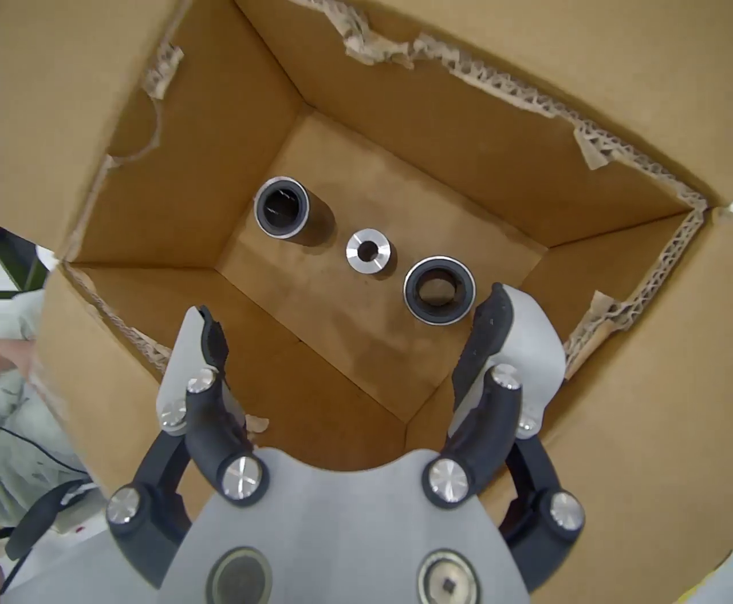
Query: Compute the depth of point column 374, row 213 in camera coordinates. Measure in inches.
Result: 10.9 inches
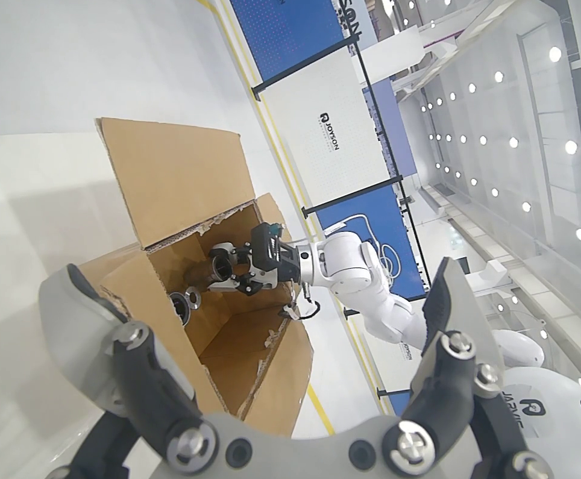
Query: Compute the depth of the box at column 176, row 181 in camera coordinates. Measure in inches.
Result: 13.1 inches
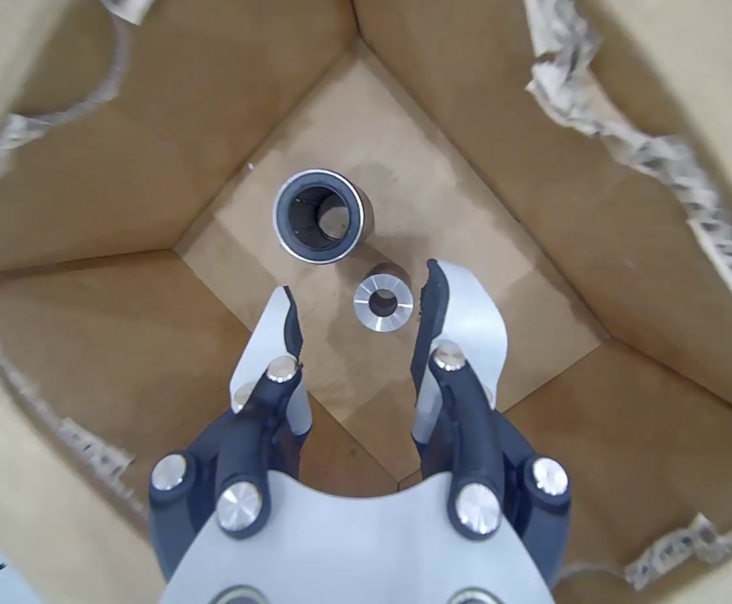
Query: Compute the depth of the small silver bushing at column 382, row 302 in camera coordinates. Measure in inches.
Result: 8.1 inches
